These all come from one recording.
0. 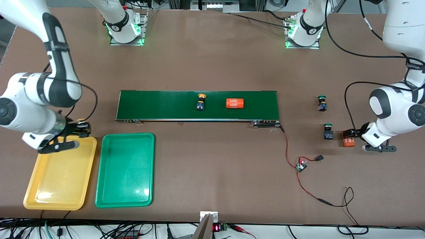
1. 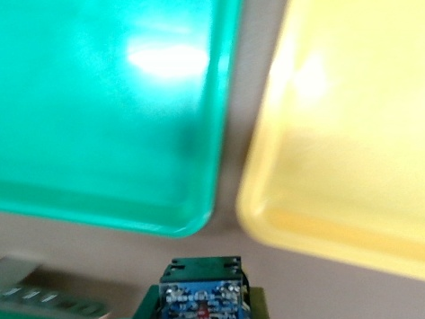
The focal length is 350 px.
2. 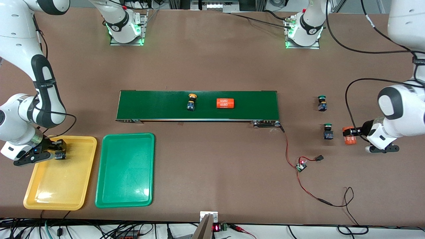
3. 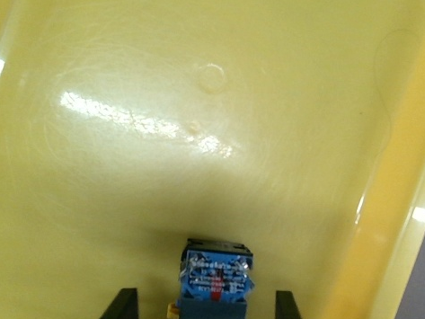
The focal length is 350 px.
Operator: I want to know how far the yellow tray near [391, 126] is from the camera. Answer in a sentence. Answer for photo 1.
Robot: The camera is 0.291 m from the yellow tray near [391, 126].
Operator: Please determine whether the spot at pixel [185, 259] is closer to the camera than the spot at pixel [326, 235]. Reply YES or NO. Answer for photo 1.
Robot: YES
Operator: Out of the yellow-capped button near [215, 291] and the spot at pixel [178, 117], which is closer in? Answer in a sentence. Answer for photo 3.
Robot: That's the yellow-capped button near [215, 291].
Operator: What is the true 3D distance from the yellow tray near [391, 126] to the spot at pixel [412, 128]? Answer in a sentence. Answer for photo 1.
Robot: I get 0.018 m.
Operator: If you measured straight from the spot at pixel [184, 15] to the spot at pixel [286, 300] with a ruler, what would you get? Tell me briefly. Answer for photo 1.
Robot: About 0.272 m apart.
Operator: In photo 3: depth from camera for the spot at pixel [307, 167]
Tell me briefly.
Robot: Roughly 0.198 m.
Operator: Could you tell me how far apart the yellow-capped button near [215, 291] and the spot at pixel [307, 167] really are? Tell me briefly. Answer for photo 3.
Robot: Somewhere around 0.087 m.
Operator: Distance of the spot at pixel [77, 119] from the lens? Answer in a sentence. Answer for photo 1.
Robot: I'd say 0.306 m.
